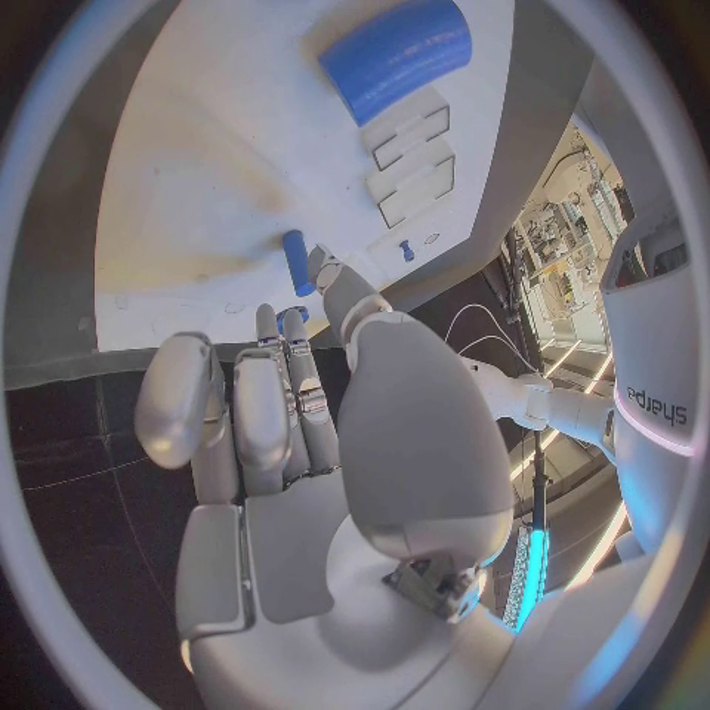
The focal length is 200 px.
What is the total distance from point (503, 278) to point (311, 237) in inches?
32.93

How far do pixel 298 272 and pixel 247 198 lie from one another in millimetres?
53

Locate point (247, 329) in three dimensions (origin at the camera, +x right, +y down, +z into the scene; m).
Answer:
(-0.148, -0.029, 0.272)

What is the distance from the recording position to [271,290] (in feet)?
0.70

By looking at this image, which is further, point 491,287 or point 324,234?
point 491,287

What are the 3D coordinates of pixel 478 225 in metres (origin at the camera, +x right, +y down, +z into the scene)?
(0.226, -0.179, 0.277)

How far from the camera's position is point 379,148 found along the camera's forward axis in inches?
3.85

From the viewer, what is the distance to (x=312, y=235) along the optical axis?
167 millimetres

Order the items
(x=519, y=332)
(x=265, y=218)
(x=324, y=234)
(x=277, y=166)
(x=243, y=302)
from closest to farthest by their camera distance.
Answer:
1. (x=277, y=166)
2. (x=265, y=218)
3. (x=324, y=234)
4. (x=243, y=302)
5. (x=519, y=332)

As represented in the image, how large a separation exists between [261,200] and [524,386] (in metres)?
0.58

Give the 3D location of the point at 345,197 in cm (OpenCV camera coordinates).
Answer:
(-0.2, -9.9, 14.1)

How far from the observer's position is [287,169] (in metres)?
0.10

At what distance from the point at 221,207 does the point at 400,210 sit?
0.14 metres

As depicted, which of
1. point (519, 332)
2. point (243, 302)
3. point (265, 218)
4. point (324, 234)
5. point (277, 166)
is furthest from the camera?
point (519, 332)

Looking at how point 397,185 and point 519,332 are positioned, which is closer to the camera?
point 397,185

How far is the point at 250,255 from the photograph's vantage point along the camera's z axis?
0.15 metres

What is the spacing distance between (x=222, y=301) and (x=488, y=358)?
0.85m

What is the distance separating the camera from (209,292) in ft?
0.53

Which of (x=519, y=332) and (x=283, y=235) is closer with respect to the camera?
(x=283, y=235)

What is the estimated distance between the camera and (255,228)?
128 mm

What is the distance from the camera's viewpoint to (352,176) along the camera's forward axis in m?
0.12

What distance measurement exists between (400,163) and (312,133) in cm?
6.1

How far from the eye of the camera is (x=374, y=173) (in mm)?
125
